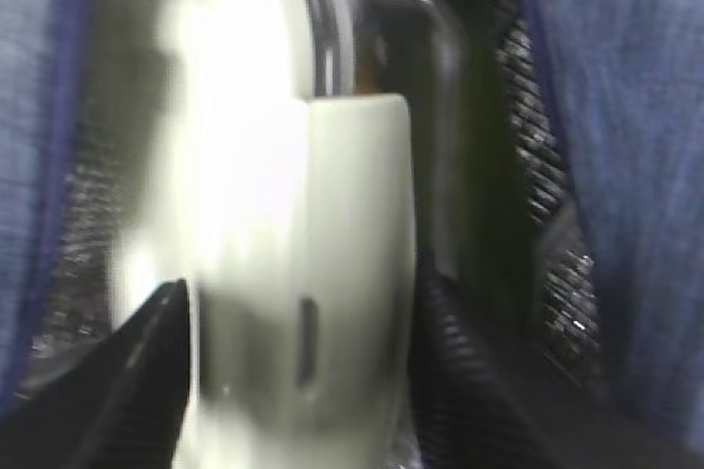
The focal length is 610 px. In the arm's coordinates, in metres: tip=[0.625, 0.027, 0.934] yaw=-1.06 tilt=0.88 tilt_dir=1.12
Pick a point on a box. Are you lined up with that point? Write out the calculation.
Box: at (265, 196)
Going straight down, the gripper lands at: (299, 313)
Error right in the picture ≈ 0.009 m (measured in the arm's xy plane; from this camera angle, the point appears left of the landing spot)
Error up in the picture ≈ 0.018 m
Picture right, in the arm's axes = (cos(yaw), sin(yaw)) = (cos(-1.06), sin(-1.06)) = (0.489, -0.872)
Picture up, in the arm's axes = (-sin(yaw), cos(yaw)) = (0.872, 0.489)
Move = error right × picture right + error up × picture up = 0.009 × (0.489, -0.872) + 0.018 × (0.872, 0.489) = (0.020, 0.001) m
New position = tip + move = (0.625, 0.027) + (0.020, 0.001) = (0.645, 0.028) m
Length of the move = √(0.020² + 0.001²) = 0.02002 m
Lined up (within 0.02 m)? 0.02002 ≥ 0.02, so no
